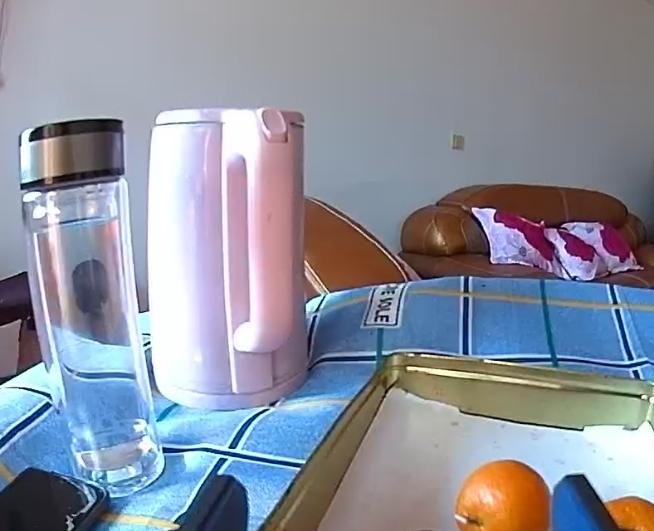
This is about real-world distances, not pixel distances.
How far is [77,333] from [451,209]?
104.16 inches

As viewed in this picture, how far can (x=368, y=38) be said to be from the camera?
8.584ft

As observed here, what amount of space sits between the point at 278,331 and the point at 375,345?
143 millimetres

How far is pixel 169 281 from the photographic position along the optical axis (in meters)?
0.373

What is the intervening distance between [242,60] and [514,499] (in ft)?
8.230

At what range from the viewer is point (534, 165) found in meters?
3.246

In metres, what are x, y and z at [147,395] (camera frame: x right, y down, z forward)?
(-0.112, 0.075, 0.291)

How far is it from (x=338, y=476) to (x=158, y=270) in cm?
21.4

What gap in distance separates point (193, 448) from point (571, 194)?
3341 mm

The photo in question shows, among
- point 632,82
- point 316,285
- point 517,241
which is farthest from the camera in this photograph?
point 632,82

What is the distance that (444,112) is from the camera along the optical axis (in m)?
2.904

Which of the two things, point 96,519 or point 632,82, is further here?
point 632,82

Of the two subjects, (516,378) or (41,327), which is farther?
(516,378)

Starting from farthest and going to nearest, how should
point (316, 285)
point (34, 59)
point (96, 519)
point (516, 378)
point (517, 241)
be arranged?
point (517, 241) > point (34, 59) > point (316, 285) > point (516, 378) > point (96, 519)

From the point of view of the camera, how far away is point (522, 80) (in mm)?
3100

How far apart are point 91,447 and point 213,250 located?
0.522 ft

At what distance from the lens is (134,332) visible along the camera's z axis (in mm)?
285

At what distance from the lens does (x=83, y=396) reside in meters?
0.258

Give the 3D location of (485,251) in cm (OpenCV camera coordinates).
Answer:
(81.3, -8.3, 253.0)

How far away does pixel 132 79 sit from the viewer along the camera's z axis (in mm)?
2166

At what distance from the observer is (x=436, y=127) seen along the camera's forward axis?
2896 mm

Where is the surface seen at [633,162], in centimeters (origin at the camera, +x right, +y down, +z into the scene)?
(256.1, -99.0, 372.2)

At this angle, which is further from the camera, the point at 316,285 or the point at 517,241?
the point at 517,241
